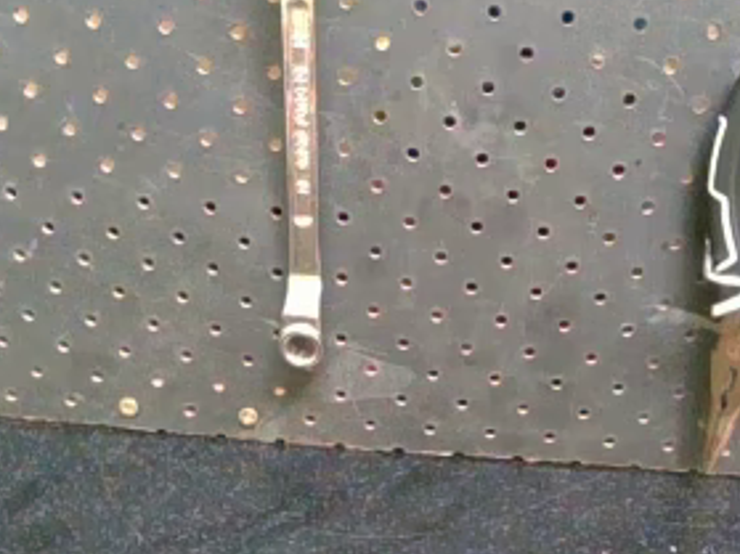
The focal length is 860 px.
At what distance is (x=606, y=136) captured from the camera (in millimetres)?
317

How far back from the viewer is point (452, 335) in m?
0.353

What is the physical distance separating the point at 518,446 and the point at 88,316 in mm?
189

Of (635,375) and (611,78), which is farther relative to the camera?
(635,375)

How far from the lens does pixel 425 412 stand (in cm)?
36.7

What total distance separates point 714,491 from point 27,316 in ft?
0.982

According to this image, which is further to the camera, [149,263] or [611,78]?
[149,263]

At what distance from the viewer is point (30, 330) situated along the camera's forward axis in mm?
375

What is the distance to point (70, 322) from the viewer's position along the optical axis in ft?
1.219

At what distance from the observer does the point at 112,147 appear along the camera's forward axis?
1.124 feet

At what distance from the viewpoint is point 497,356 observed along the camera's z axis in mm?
353

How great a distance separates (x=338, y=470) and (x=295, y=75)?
0.528 ft

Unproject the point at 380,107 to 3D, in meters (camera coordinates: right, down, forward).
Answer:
(0.005, -0.062, 0.324)

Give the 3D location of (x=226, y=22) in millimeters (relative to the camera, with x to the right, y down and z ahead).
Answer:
(-50, -90, 321)

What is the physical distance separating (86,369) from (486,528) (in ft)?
0.601

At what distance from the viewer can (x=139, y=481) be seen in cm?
35.7

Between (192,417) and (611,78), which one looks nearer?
(611,78)

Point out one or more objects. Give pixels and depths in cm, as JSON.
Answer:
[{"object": "wrench", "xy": [303, 131], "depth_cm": 32.2}]
